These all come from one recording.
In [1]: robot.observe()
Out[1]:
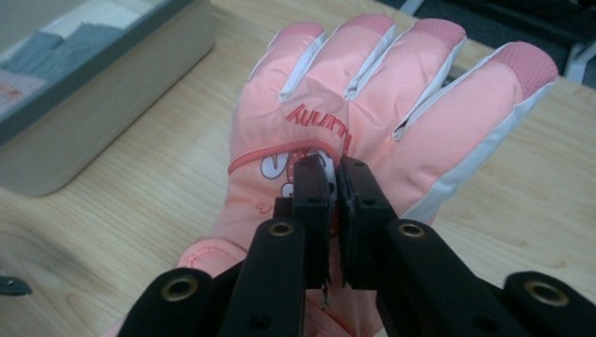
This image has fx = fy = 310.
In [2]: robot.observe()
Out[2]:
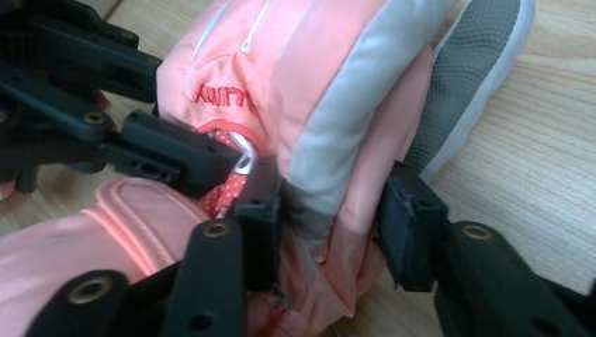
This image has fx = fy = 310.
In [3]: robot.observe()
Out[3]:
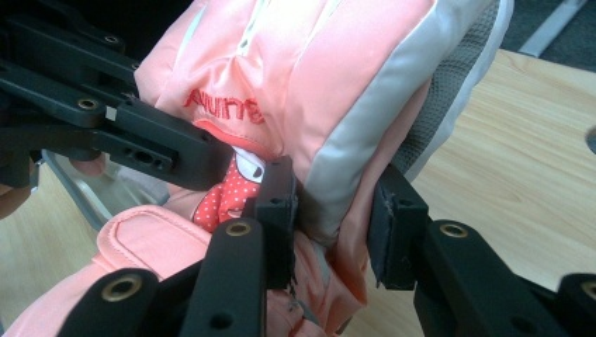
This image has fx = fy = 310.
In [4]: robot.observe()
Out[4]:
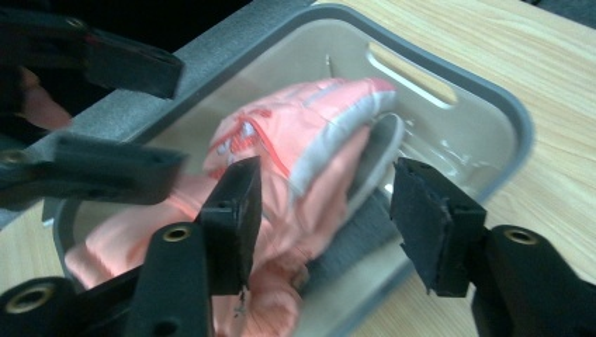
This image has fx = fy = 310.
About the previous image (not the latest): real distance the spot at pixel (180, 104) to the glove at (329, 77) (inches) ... 1.9
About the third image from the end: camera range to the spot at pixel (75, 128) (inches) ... 3.3
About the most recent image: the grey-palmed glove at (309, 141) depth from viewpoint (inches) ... 6.5
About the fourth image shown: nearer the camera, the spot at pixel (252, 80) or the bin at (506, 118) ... bin at (506, 118)
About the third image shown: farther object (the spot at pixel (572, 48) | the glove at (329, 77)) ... spot at pixel (572, 48)
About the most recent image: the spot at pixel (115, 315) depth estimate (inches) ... 2.4
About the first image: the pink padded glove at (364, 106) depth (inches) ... 5.3
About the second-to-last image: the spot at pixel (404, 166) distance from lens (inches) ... 4.6
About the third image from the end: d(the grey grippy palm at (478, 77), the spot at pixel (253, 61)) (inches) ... 3.2
